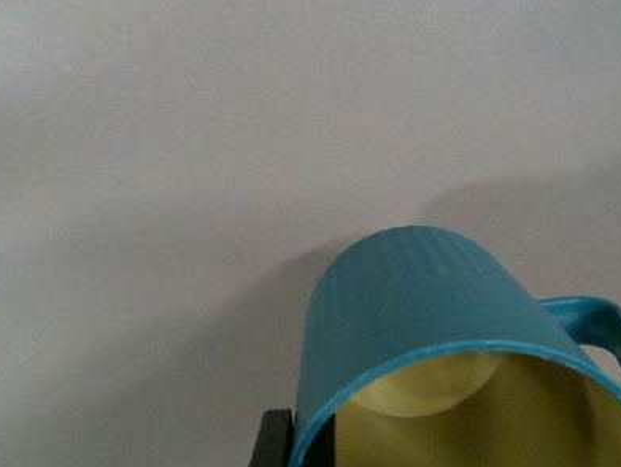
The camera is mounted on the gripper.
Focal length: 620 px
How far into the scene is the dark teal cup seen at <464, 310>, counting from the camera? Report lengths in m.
0.138
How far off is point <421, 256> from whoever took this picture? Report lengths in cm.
17.8
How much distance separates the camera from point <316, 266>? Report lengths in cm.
27.8
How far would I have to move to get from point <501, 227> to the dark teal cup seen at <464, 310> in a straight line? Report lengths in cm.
14.2
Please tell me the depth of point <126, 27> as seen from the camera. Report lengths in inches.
9.9
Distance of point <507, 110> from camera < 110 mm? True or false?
false
